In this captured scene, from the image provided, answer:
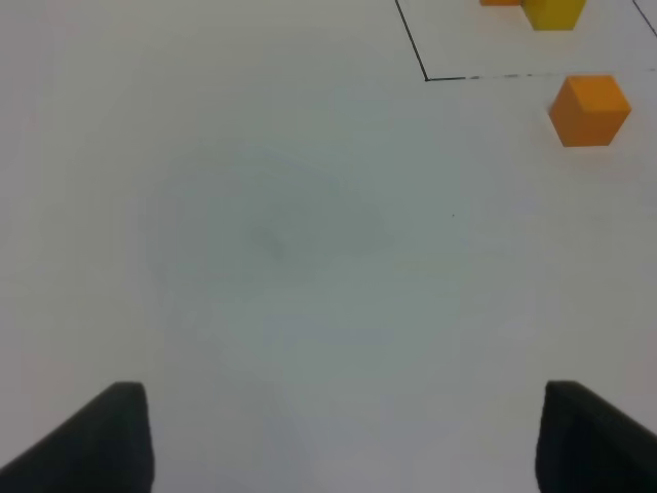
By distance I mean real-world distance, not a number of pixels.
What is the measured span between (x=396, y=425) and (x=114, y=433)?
0.26 meters

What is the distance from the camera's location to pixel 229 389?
34.9 cm

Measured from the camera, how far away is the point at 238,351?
1.195 feet

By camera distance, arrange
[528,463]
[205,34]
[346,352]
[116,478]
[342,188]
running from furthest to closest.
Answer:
[205,34] → [342,188] → [346,352] → [528,463] → [116,478]

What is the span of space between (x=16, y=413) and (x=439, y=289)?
0.25 meters

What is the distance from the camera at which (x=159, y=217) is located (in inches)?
16.54

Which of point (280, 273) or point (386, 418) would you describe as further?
point (280, 273)

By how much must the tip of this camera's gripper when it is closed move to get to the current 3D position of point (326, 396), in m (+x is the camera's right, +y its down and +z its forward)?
(-0.007, 0.053, 0.228)

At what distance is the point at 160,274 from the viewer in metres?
0.39

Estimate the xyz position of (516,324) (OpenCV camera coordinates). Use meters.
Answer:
(0.114, 0.046, 0.391)

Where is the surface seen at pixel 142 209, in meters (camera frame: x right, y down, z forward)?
(-0.130, -0.028, 0.423)

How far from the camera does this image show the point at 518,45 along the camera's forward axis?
22.47 inches

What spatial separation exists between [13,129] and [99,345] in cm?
19.9

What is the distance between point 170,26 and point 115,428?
504 mm

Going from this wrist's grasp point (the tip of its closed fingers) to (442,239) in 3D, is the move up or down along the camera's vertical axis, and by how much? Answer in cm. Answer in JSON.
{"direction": "up", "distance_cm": 3.7}

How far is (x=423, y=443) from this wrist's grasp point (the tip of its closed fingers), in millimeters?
233

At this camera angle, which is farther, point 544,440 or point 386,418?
point 386,418

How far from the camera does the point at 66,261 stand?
392 millimetres

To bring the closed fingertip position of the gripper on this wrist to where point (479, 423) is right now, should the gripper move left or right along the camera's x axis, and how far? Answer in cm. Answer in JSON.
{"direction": "right", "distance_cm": 7.8}

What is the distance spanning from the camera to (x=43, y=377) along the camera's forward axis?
34.5cm

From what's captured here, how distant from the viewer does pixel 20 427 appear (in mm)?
327

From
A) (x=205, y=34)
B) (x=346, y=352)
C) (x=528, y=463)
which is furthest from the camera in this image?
(x=205, y=34)

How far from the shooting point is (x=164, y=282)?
0.39m

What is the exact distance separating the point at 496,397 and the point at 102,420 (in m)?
0.29

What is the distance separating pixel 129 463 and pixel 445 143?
1.347 ft

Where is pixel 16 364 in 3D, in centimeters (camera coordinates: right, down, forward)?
(-17.6, 6.3, 34.8)

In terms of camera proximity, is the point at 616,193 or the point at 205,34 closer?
the point at 616,193
